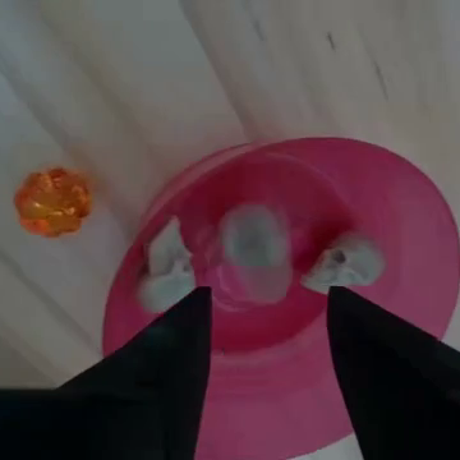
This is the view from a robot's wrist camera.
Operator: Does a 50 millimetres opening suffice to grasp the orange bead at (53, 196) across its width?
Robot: yes
